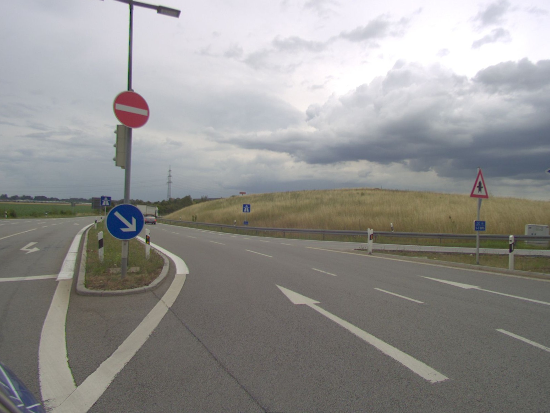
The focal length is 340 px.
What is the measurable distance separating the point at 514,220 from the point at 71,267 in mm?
28790

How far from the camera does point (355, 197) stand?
5053 centimetres

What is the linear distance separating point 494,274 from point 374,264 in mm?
3300

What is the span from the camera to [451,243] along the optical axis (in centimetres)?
2090

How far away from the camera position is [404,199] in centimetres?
4539

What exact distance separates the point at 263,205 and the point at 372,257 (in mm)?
44469

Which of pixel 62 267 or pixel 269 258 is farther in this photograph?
pixel 269 258

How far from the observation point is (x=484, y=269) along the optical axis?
10.1 meters

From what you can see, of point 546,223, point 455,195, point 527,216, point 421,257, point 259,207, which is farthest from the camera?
point 259,207

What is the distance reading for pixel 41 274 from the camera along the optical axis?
27.8ft

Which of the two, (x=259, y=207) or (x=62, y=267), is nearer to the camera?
(x=62, y=267)

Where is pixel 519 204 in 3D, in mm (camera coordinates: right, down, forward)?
(24262, -196, 33883)

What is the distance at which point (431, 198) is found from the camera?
143ft

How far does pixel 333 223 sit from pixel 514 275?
905 inches

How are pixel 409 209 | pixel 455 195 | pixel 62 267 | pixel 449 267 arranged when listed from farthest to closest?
pixel 455 195, pixel 409 209, pixel 449 267, pixel 62 267

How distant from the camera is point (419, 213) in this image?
3175cm

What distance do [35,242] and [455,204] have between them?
3747cm

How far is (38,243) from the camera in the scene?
16.4 metres

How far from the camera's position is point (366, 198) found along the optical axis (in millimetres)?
48651

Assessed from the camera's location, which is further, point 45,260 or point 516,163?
point 516,163

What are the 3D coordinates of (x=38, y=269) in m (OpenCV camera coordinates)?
(-6.39, 1.64, 9.31)

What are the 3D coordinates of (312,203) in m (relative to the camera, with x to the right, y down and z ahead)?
(5.46, -0.37, 49.54)

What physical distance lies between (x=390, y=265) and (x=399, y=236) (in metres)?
12.2
